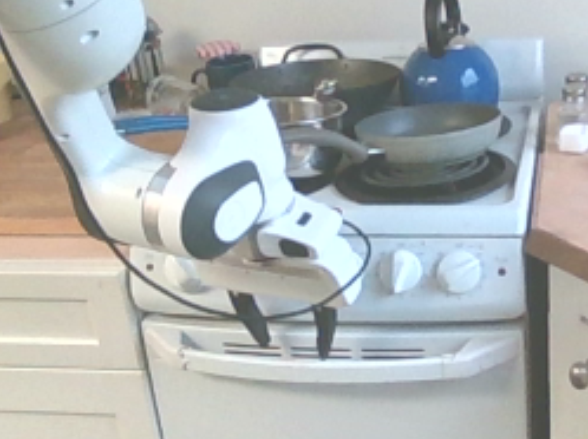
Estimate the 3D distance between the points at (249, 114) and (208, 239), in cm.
13.0
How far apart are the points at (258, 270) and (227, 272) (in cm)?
4.6
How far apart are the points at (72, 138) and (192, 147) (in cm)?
10.8
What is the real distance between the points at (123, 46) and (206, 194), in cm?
18.0
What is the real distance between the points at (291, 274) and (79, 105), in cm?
29.9
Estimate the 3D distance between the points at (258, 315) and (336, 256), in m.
0.176
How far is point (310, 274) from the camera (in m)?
1.004
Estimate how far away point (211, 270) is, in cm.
106.3
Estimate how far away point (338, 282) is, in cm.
98.5
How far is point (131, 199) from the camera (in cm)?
87.4
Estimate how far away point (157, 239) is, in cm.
87.3
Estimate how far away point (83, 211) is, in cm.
90.1
